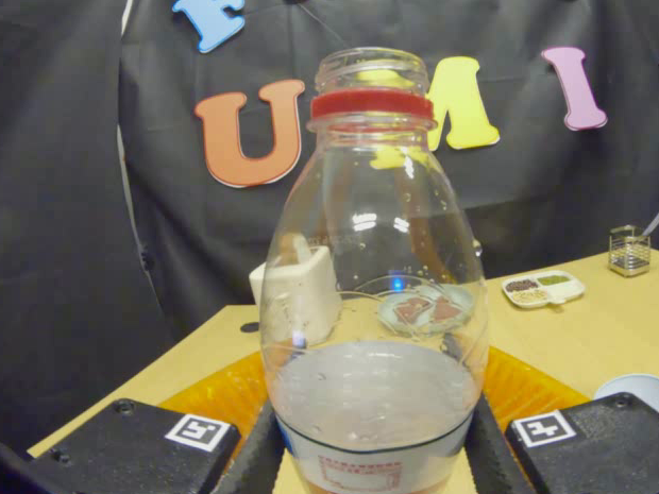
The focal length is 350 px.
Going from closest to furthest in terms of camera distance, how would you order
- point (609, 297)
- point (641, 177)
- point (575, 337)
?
point (575, 337), point (609, 297), point (641, 177)

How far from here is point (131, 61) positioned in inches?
32.85

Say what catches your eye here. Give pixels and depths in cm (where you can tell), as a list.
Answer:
- spoon (654, 224): 50.8 cm
- orange round coaster (536, 391)
- divided dish (544, 289): 59.9 cm
- small plate (426, 307)
- small pale cup (635, 391)
- white boxy container (300, 294)

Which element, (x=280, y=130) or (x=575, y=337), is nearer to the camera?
(x=575, y=337)

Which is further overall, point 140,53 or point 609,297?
point 140,53

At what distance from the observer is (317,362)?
77 millimetres

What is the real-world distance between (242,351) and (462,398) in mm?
604

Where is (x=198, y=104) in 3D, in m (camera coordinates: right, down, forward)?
(-0.391, -0.452, 0.875)

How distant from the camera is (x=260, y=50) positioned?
32.99 inches

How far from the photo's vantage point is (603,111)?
0.717 m

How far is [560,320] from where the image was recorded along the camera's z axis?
48.9 centimetres

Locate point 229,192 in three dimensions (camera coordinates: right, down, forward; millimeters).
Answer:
(-271, -159, 896)

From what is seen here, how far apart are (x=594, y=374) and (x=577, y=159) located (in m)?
0.735

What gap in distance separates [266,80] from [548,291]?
91.9cm

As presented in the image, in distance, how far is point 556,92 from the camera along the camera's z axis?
72.9 cm

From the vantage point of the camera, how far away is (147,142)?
34.73 inches

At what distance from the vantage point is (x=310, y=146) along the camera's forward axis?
0.852 metres

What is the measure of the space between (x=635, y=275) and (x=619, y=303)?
0.152m
